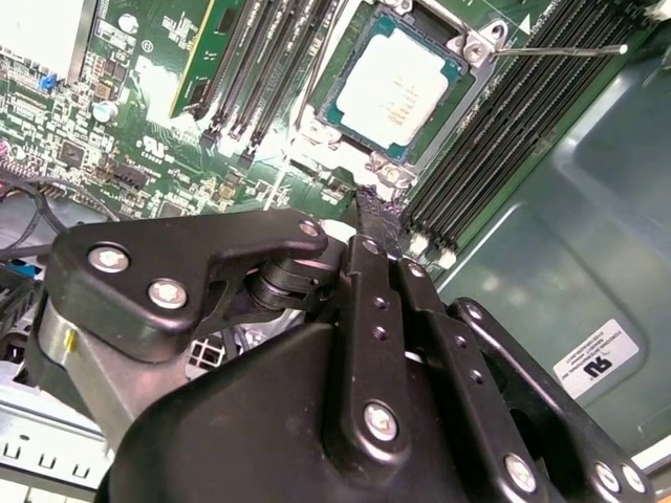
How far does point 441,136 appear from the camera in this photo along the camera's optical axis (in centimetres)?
21.6

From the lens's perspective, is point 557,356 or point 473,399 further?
point 557,356

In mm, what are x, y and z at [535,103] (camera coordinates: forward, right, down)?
(206, 100, -73)

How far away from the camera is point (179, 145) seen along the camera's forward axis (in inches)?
8.70

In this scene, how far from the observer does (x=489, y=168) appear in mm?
223

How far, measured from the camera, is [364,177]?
222 mm

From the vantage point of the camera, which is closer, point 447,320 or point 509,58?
point 447,320

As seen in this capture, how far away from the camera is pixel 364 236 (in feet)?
0.432

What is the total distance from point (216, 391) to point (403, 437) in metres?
0.029

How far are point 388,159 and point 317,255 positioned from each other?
0.399ft

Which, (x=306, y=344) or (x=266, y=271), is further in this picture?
(x=266, y=271)

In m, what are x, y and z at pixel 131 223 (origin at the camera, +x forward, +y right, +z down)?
(0.081, -0.039, -0.005)

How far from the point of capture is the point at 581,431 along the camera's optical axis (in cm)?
8.8

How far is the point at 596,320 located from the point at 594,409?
1.30 inches

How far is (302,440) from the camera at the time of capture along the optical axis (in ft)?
0.201

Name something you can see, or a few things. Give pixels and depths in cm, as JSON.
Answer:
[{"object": "thin metal locking lever", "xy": [556, 49], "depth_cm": 19.2}]

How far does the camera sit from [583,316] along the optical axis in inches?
6.36

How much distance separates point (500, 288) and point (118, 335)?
18.9 cm
